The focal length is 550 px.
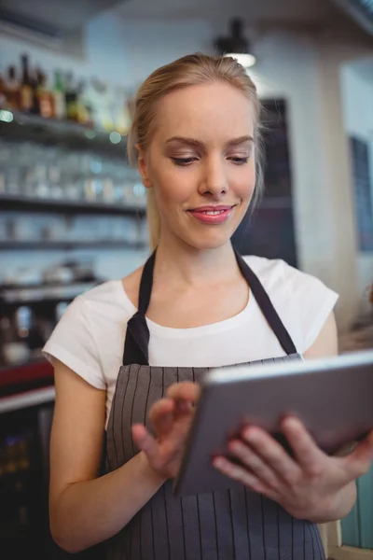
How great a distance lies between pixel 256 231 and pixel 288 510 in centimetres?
394

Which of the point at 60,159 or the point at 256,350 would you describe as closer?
the point at 256,350

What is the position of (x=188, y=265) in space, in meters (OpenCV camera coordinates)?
(0.00, -0.03, 1.11)

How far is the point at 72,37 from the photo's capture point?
383 cm

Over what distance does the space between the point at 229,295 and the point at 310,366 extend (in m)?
0.54

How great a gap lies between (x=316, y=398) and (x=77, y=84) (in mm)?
3386

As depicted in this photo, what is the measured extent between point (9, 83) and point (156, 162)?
240cm

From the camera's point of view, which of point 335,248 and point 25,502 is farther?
point 335,248

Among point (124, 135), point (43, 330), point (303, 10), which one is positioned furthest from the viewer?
point (303, 10)

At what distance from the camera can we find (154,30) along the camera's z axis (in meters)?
4.47

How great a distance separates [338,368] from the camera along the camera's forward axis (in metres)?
0.58

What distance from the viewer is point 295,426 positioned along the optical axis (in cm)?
61

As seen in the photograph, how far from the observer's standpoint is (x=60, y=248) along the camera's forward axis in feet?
11.6

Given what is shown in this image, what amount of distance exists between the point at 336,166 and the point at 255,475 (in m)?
4.66

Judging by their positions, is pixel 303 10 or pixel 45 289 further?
pixel 303 10

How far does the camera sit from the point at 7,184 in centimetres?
303

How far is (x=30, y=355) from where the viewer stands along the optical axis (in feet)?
9.30

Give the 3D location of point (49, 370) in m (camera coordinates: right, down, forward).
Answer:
(-0.64, 0.42, 2.56)

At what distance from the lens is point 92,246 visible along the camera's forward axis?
359cm

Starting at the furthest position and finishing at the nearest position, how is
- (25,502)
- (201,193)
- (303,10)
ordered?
(303,10), (25,502), (201,193)

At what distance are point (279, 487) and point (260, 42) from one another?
4.74m

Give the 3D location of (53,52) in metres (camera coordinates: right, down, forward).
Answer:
(-0.89, -1.51, 3.65)

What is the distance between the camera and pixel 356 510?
3.89 ft
